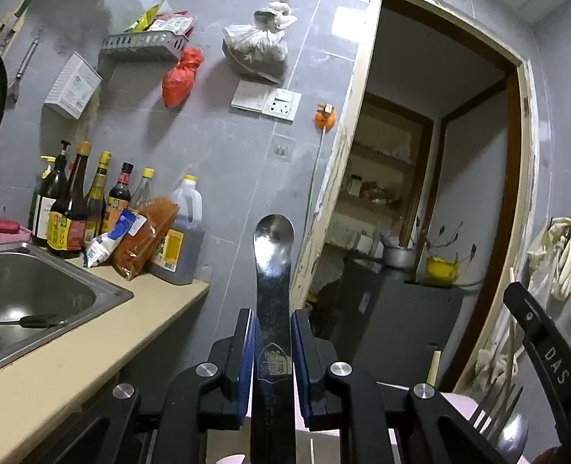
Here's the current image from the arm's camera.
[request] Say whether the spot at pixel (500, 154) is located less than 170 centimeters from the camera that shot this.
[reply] yep
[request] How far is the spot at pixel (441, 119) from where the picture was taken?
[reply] 179.5 centimeters
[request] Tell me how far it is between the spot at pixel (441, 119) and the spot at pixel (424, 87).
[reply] 31.3 centimeters
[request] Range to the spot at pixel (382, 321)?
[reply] 105.0 centimeters
